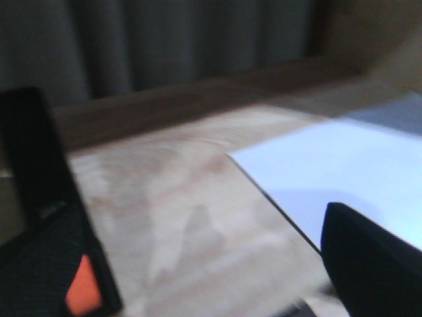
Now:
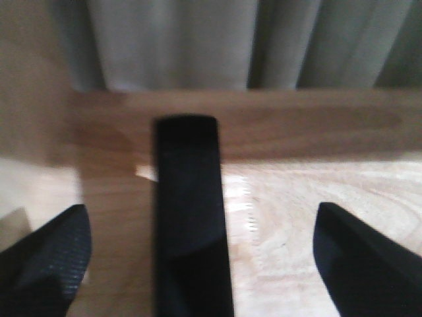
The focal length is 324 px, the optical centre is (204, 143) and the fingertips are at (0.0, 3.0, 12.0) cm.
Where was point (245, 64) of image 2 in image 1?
[81, 82]
